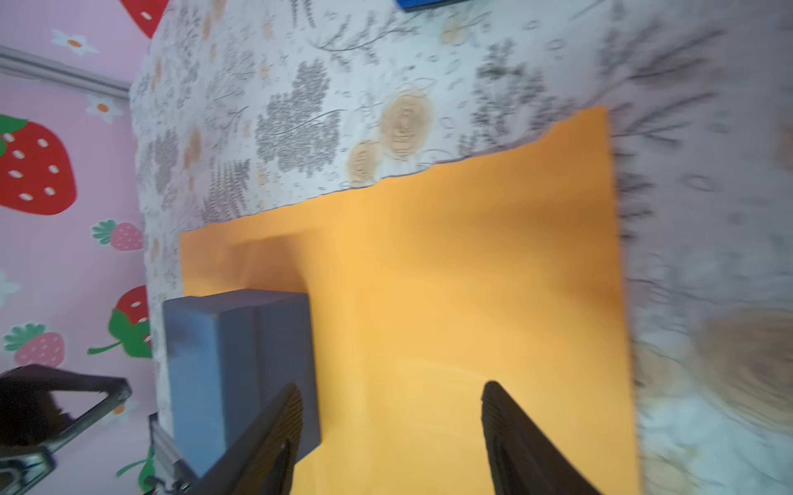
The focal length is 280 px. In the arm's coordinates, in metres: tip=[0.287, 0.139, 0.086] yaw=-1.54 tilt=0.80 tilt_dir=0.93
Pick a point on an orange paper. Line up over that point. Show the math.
Orange paper: pixel (455, 267)
Spot straight below the gripper: (474, 337)
Offset right in the picture ~ -0.010 m
Offset up in the picture ~ 0.036 m
Picture right, in the arm's axes = (cos(yaw), sin(yaw)) = (cos(-1.54), sin(-1.54)) = (0.031, -1.000)
Picture up, in the arm's axes = (-sin(yaw), cos(yaw)) = (1.000, 0.031)
Move = offset right * picture right + offset up * picture up = -0.010 * (0.031, -1.000) + 0.036 * (1.000, 0.031) = (0.036, 0.011) m
Goal = tip + move = (0.287, 0.139) + (0.036, 0.011) = (0.323, 0.150) m
Distance to move = sqrt(0.036**2 + 0.011**2) = 0.038 m
Lined up before the move (within 0.02 m)? 0.038 >= 0.02, so no
